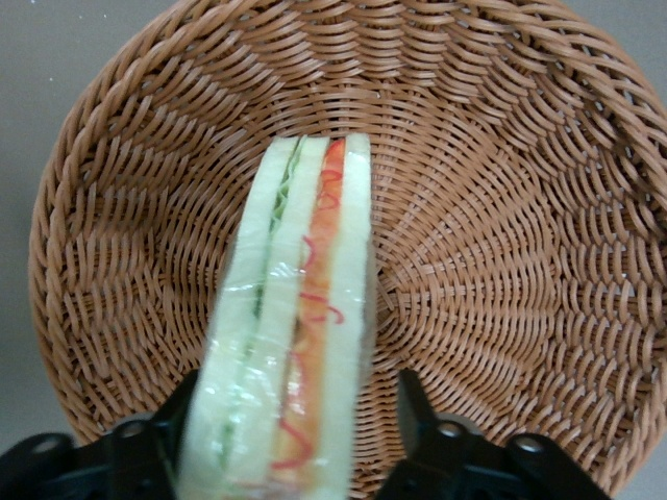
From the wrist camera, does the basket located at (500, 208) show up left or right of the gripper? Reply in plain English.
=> Looks like right.
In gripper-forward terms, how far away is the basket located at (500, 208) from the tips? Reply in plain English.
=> 5.1 cm forward.
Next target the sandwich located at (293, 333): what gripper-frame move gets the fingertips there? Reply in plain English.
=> Go 0.2 cm left, 3.2 cm up and 2.9 cm back.
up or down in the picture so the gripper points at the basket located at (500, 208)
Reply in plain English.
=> Looks like up.
